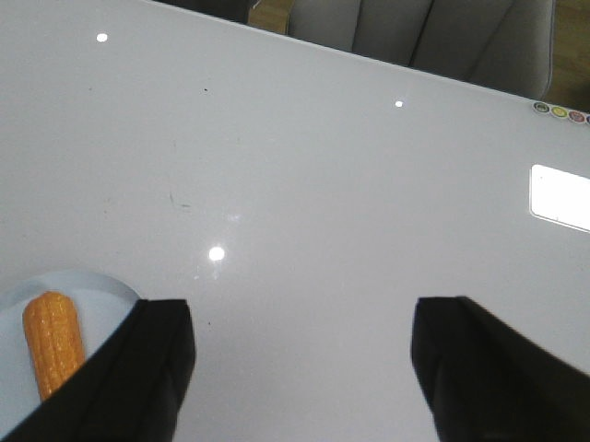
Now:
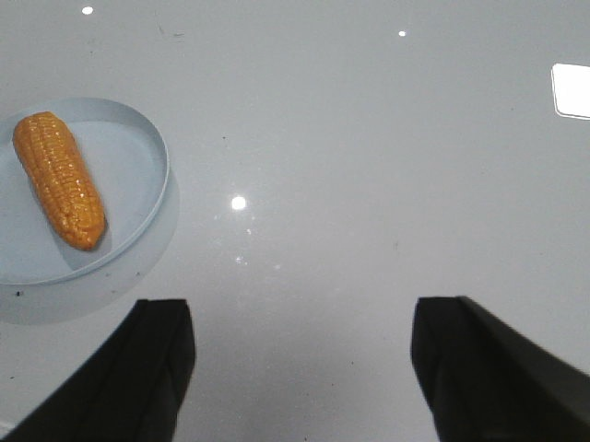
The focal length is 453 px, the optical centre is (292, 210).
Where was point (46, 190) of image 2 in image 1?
[46, 379]
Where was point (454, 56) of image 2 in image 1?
[420, 268]
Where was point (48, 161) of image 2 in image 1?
[52, 350]
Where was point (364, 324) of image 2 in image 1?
out of view
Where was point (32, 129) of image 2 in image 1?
[43, 314]
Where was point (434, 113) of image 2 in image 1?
[395, 327]
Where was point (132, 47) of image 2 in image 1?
[143, 213]
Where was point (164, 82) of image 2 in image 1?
[166, 256]
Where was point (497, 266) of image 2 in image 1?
out of view
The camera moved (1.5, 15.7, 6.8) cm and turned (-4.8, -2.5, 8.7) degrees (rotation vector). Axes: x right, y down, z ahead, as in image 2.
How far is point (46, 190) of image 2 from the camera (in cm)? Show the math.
Same point in image 1: (46, 379)
Lens distortion: small
Without the rotation = (46, 379) rotated by (4.8, 2.5, -8.7) degrees = (102, 366)
Parallax in y = 366 - 190 = 176 px
Pixels from centre = 366 - 210 = 156 px
Depth = (focal length * move down - pixels from centre * move ahead) / parallax = (453 * 15.7 - 156 * 6.8) / 176 = (7112.1 - 1060.8) / 176 = 6051.3 / 176 = 34.4 cm
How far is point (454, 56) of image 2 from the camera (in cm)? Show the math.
Same point in image 1: (420, 268)
Lens distortion: small
Without the rotation = (420, 268) rotated by (4.8, 2.5, -8.7) degrees = (445, 209)
Parallax in y = 209 - 56 = 153 px
Pixels from centre = 209 - 210 = -1 px
Depth = (focal length * move down - pixels from centre * move ahead) / parallax = (453 * 15.7 - (-1) * 6.8) / 153 = (7112.1 - (-6.8)) / 153 = 7118.9 / 153 = 46.5 cm
